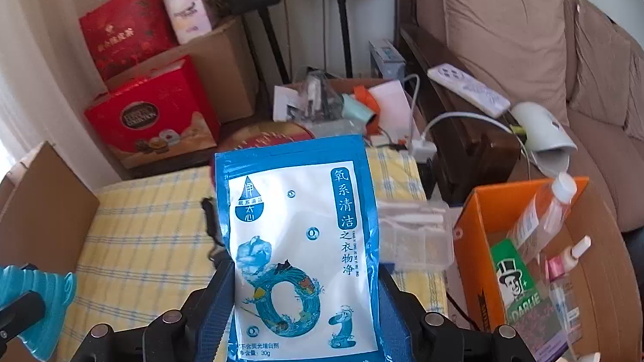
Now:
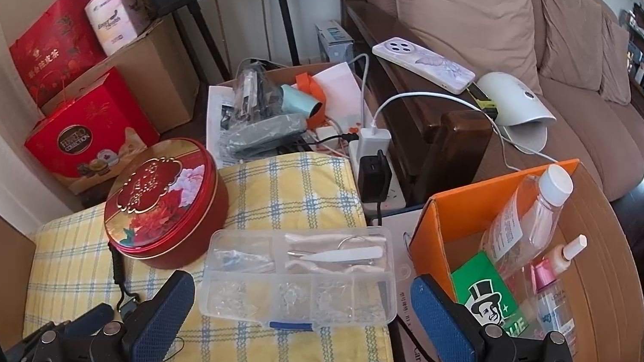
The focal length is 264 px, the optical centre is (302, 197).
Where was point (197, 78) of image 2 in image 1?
[257, 78]
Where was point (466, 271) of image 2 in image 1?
[496, 250]
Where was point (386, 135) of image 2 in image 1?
[432, 147]
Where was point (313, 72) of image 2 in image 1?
[369, 86]
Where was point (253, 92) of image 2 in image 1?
[317, 97]
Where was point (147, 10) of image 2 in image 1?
[218, 7]
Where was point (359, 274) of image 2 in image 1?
[428, 233]
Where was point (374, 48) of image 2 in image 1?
[428, 72]
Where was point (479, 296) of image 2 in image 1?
[505, 271]
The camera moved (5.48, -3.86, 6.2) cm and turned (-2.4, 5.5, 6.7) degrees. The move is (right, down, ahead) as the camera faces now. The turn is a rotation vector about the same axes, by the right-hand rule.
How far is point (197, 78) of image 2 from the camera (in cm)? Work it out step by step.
Match in image 1: (257, 78)
Lens distortion: too large to triangulate
Depth by eye ≈ 74.8 cm
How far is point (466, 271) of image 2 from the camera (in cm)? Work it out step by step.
Match in image 1: (496, 250)
Lens distortion: too large to triangulate
Depth by eye ≈ 19.0 cm
